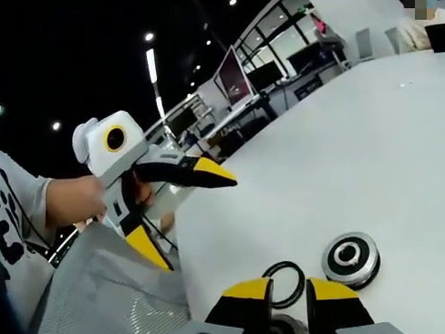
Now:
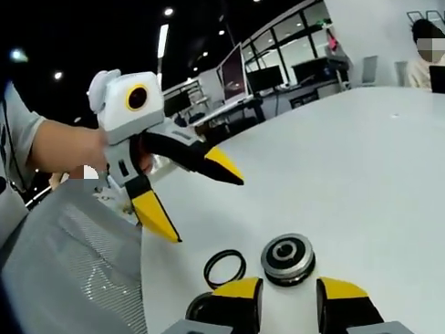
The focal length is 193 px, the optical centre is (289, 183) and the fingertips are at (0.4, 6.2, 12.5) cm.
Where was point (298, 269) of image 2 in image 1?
[366, 271]
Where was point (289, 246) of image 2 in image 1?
[351, 248]
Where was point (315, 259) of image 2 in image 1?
[379, 258]
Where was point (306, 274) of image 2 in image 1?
[372, 274]
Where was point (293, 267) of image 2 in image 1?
[360, 271]
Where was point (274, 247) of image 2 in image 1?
[334, 252]
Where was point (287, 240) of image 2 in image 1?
[347, 241]
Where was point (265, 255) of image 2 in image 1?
[327, 262]
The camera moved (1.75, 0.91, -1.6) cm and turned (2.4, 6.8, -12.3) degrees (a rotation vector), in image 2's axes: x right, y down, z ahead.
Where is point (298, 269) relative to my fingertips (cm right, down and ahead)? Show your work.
In image 1: (366, 271)
Lens distortion: too large to triangulate
Estimated depth ≈ 13.1 cm
Right of the camera ≈ 0.7 cm
Down from the camera ≈ 6.3 cm
Offset = (right, down, depth) - fingertips = (0.7, 6.3, 13.1) - (0.4, 6.2, 12.5) = (0.3, 0.1, 0.6) cm
Between the fingers? maybe
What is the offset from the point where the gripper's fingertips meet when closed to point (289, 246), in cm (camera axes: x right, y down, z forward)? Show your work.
In image 1: (351, 248)
Lens distortion: too large to triangulate
Estimated depth ≈ 14.9 cm
Right of the camera ≈ 0.0 cm
Down from the camera ≈ 5.1 cm
Offset = (right, down, depth) - fingertips = (0.0, 5.1, 14.9) - (0.4, 6.2, 12.5) = (-0.4, -1.1, 2.4) cm
Between the fingers? no
